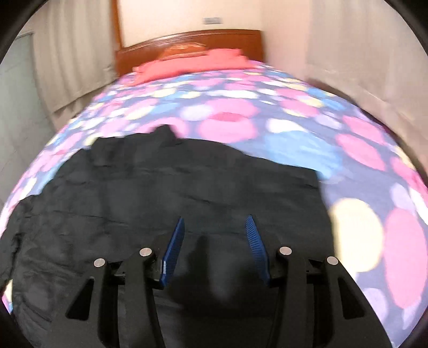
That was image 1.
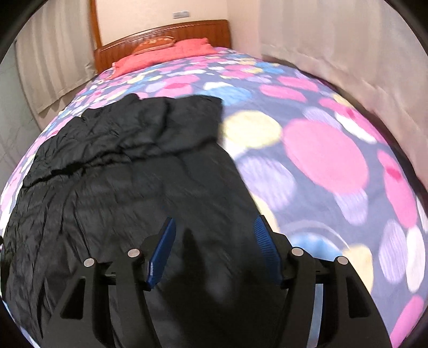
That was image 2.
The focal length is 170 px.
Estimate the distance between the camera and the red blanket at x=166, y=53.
96.1 centimeters

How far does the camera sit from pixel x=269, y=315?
9.0 centimeters

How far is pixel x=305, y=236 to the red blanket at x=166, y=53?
141.0 centimeters

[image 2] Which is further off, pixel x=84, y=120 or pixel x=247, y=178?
Pixel x=84, y=120

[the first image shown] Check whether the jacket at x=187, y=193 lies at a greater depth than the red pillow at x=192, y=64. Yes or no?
No

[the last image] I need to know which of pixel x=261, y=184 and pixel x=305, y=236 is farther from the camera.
Pixel x=261, y=184

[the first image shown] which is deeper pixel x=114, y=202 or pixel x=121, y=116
Pixel x=121, y=116

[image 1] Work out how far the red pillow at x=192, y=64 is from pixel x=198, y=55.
10.8 centimeters

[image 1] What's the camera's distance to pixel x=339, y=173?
21.8 centimeters

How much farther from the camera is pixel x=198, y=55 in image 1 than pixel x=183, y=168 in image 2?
74.9 centimeters

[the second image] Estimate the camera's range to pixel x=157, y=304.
10.0 centimeters

